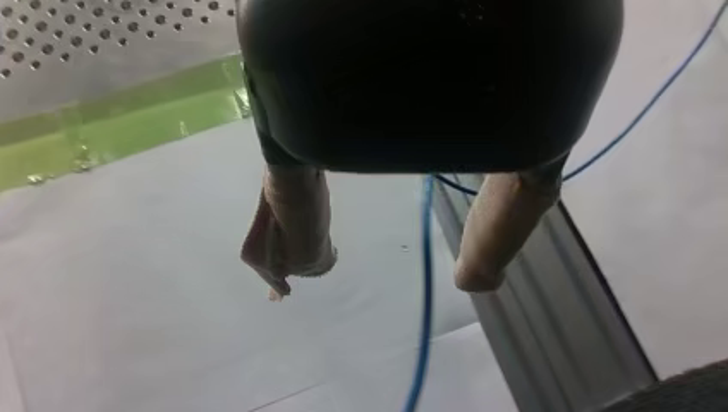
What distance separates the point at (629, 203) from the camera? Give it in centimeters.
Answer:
37
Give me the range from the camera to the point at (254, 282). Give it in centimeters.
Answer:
33
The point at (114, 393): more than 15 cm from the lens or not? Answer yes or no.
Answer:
yes
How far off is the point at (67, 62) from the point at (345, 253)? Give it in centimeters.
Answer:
24
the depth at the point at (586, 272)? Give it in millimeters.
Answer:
353
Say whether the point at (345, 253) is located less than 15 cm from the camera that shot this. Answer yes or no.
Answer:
no
